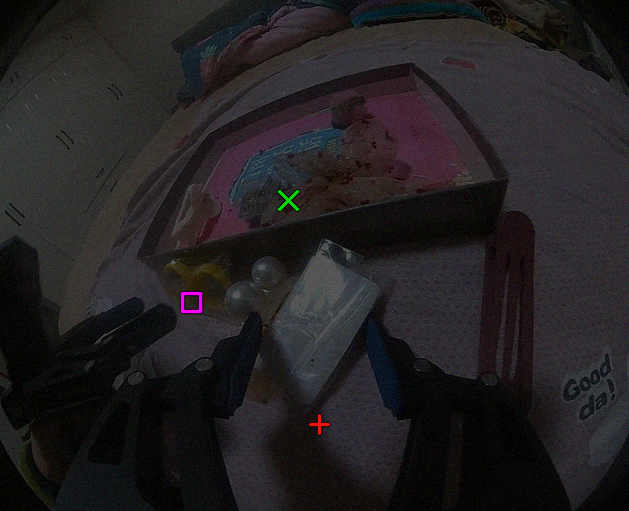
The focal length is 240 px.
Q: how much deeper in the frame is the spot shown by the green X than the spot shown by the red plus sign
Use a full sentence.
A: The depth of the spot shown by the green X exceeds that of the spot shown by the red plus sign by 1.8 in.
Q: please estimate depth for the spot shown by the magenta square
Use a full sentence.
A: The spot shown by the magenta square appears at a camera distance of 6.9 in.
